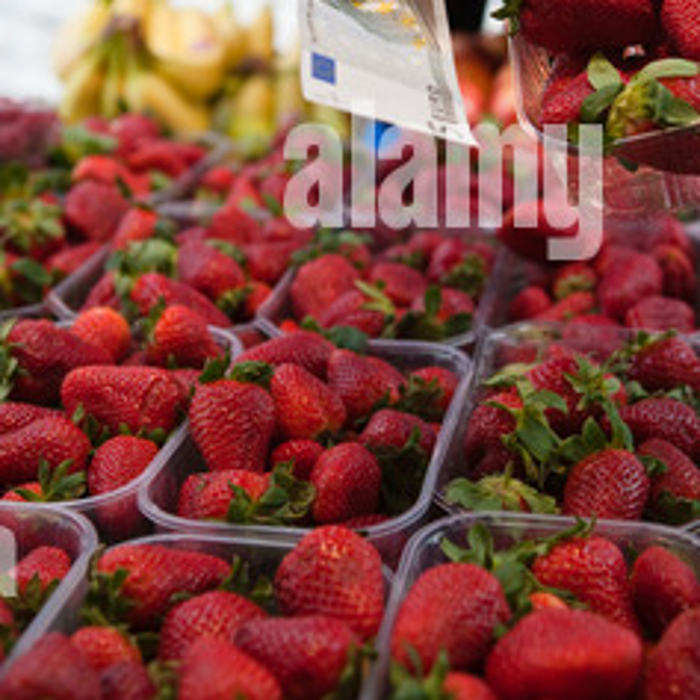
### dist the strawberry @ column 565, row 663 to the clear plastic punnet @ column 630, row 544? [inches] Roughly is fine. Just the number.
3

